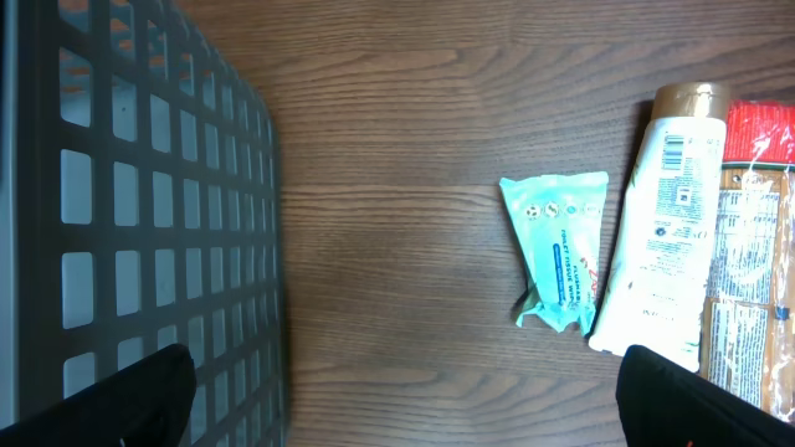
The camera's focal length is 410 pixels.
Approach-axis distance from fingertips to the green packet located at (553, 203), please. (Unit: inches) The approach-axis offset between the TCP and the green packet located at (553, 203) is 8.7 inches.
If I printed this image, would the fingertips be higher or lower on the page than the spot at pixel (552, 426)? The fingertips are higher in the image.
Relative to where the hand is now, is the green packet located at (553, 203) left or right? The lateral correction needed for the green packet located at (553, 203) is to the right.
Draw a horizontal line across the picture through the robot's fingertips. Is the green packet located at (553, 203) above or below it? The green packet located at (553, 203) appears above the robot's fingertips in the picture.
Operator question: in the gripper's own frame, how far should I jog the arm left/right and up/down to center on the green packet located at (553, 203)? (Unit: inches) The in-plane displacement from the gripper axis to the green packet located at (553, 203) amounts to 4.8 inches right and 2.0 inches down.
